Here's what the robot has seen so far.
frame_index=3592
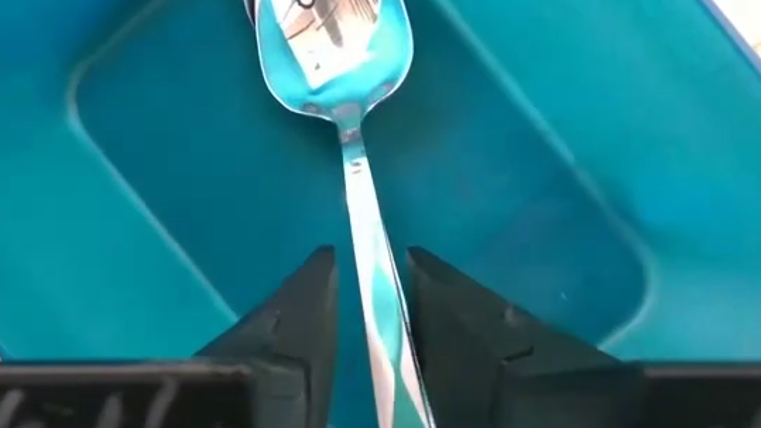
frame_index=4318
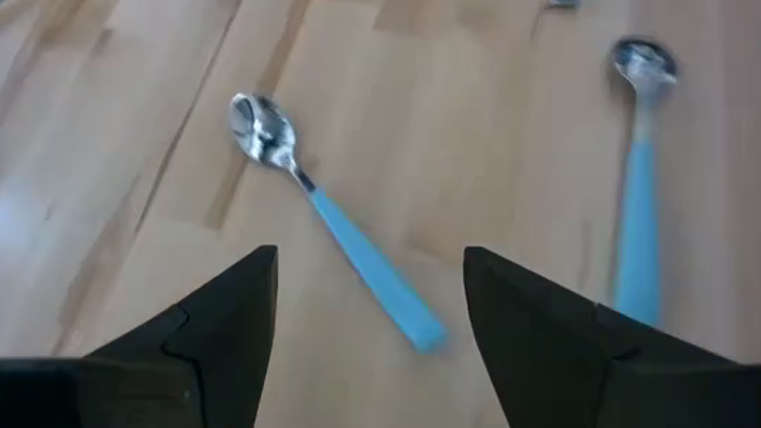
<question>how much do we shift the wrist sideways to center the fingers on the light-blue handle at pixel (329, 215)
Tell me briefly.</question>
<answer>1.1 cm to the left, approximately.</answer>
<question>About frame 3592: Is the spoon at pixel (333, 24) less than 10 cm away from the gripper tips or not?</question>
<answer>Yes</answer>
